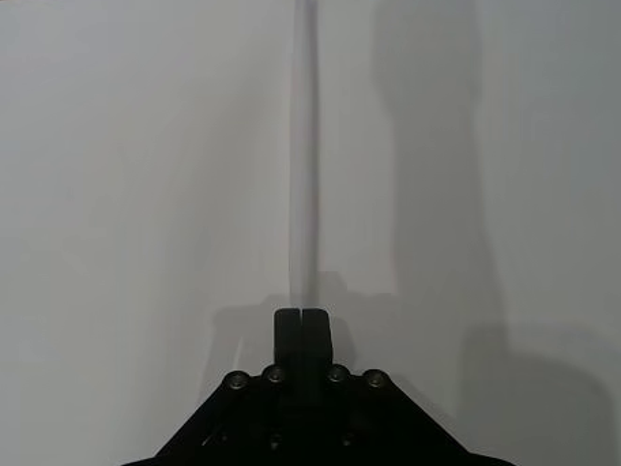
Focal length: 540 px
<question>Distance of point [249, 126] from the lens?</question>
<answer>about 22.9 centimeters</answer>
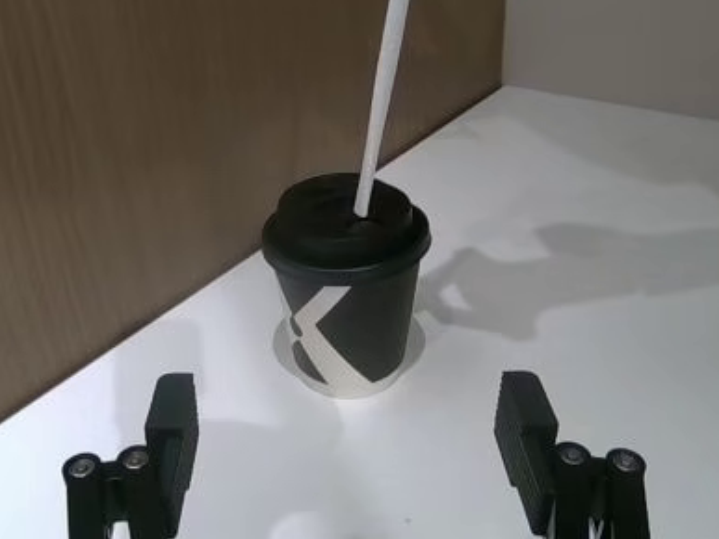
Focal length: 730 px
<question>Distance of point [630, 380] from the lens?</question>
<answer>about 43.3 centimeters</answer>
